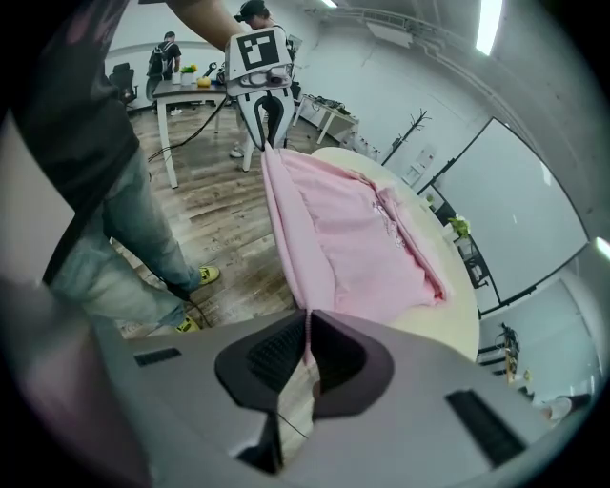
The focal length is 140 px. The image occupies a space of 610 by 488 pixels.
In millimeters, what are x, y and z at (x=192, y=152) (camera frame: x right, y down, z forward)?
(-1327, -1008, 1193)

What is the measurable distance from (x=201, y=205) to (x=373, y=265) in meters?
1.24

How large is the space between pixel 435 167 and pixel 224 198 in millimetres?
3383

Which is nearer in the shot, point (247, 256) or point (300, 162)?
point (300, 162)

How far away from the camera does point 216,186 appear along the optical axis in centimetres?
110.3

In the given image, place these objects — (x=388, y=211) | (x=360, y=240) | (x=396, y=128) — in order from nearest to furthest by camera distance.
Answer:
(x=360, y=240) < (x=388, y=211) < (x=396, y=128)

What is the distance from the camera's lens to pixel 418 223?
0.48 metres

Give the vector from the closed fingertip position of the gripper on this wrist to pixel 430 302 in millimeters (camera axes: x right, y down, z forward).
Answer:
(265, 78, 134)

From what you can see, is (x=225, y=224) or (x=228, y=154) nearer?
(x=225, y=224)

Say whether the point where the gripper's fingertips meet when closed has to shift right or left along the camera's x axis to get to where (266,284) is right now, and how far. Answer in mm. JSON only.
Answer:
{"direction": "left", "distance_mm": 270}

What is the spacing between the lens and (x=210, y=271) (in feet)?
2.32

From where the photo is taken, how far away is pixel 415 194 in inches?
29.12

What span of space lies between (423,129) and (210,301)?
3.84 metres

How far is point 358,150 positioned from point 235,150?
102.38 inches

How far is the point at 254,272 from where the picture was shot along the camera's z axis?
34.87 inches

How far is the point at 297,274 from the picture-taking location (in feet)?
0.42

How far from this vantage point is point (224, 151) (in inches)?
55.14

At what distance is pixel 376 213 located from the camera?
1.048ft

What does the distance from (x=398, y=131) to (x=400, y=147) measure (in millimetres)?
343

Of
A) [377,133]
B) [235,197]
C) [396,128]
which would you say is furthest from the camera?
[377,133]

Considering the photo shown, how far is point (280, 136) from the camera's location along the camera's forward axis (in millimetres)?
225

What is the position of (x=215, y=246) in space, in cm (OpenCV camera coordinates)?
(-62.5, 3.4, 85.7)

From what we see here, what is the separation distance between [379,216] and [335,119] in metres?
4.01

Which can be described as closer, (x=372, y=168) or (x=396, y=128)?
(x=372, y=168)

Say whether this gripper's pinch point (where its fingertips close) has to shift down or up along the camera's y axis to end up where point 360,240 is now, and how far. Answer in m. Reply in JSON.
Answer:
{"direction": "up", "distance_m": 0.054}

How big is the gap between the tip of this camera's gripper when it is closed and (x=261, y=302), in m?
0.82

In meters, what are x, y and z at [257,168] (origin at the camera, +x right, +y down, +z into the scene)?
(-0.581, -0.819, 1.455)
